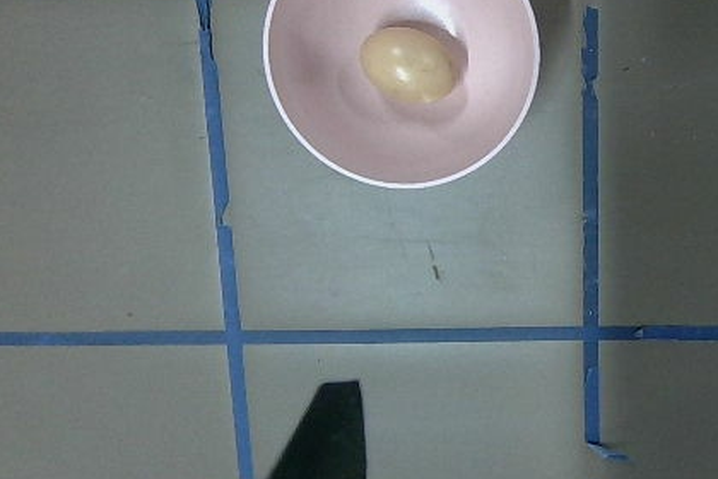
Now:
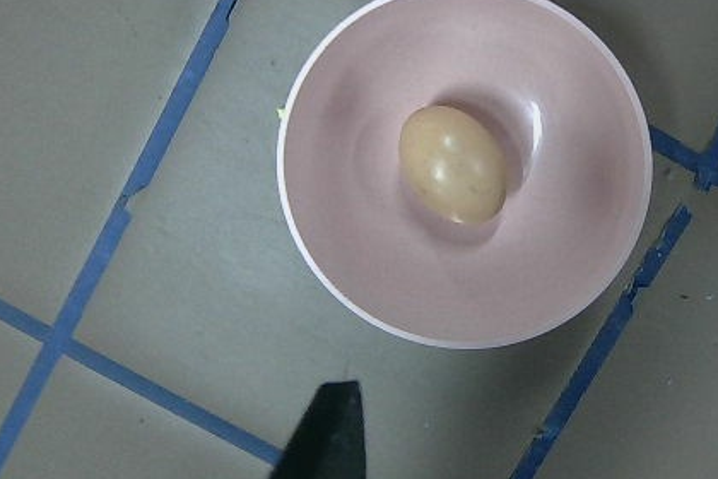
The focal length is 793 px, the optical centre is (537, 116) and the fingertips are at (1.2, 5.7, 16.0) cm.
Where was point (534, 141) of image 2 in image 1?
[455, 19]
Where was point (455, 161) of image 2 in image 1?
[405, 60]
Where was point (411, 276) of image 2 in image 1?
[422, 153]
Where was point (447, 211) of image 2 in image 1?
[418, 96]
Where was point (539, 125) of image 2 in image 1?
[453, 7]
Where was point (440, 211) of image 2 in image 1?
[414, 99]
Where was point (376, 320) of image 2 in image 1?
[416, 184]
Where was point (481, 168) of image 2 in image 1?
[425, 54]
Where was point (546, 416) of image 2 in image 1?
[581, 205]
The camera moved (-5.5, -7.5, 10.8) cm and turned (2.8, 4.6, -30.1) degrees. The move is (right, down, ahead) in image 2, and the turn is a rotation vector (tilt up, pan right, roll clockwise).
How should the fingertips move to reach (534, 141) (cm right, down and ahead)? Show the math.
Same point in image 1: (455, 19)
Lens distortion: small
Corrected for the turn = (455, 19) rotated by (-2.8, -4.6, 30.1) degrees = (444, 11)
Disparity in y = 11 − 141 = -130 px
Pixels from centre = 11 − 116 = -105 px
Depth = (focal length × move down − pixels from centre × move ahead) ÷ disparity = (793 × (-7.5) − (-105) × 10.8) ÷ (-130) = (-5947.5 − (-1134)) ÷ (-130) = -4813.5 ÷ (-130) = 37.0 cm
Right of the camera = (x − centre x) × depth ÷ focal length = (534 − 537) × 37.0 ÷ 793 = -0.1 cm
Down from the camera = (y − centre y) × depth ÷ focal length = (141 − 116) × 37.0 ÷ 793 = 1.2 cm
From the fingertips = (right, down, depth) − fingertips = (-0.1, 1.2, 37.0) − (1.2, 5.7, 16.0) = (-1.3, -4.5, 21.0) cm
Between the fingers? no
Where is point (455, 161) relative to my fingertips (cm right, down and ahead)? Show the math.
Same point in image 1: (405, 60)
Lens distortion: small
Corrected for the turn = (405, 60) rotated by (-2.8, -4.6, 30.1) degrees = (379, 21)
Disparity in y = 21 − 161 = -140 px
Pixels from centre = 21 − 116 = -95 px
Depth = (focal length × move down − pixels from centre × move ahead) ÷ disparity = (793 × (-7.5) − (-95) × 10.8) ÷ (-140) = (-5947.5 − (-1026)) ÷ (-140) = -4921.5 ÷ (-140) = 35.2 cm
Right of the camera = (x − centre x) × depth ÷ focal length = (455 − 537) × 35.2 ÷ 793 = -3.6 cm
Down from the camera = (y − centre y) × depth ÷ focal length = (161 − 116) × 35.2 ÷ 793 = 2.0 cm
From the fingertips = (right, down, depth) − fingertips = (-3.6, 2.0, 35.2) − (1.2, 5.7, 16.0) = (-4.8, -3.7, 19.2) cm
Between the fingers? no
